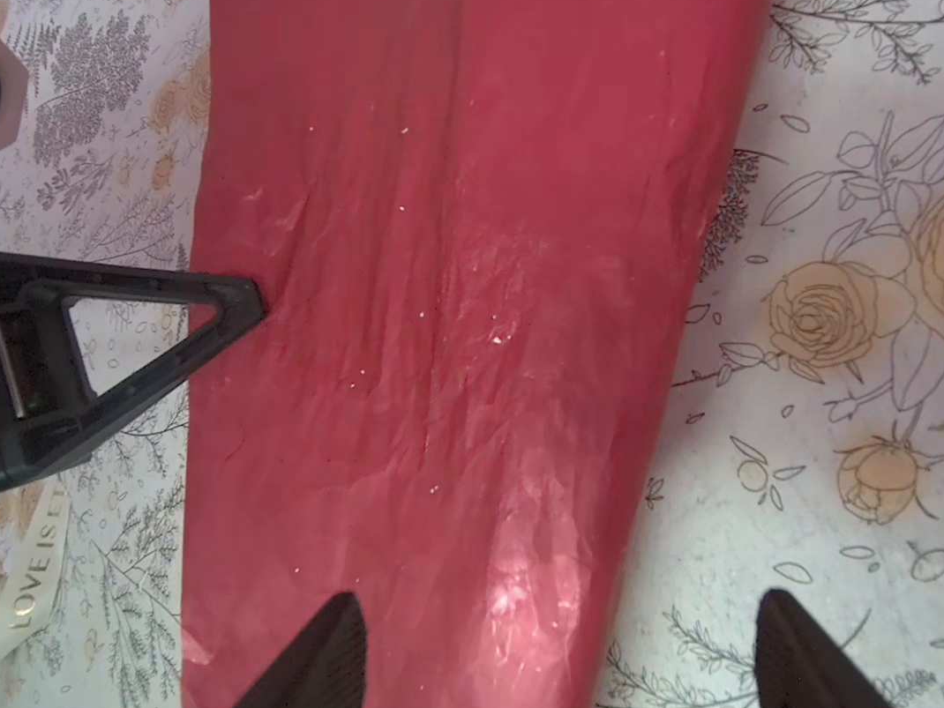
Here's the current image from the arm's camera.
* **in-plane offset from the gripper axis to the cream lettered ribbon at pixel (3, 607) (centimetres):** left by 29.8; down by 20.0
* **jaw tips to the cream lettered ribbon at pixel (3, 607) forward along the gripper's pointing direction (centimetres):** 15.5
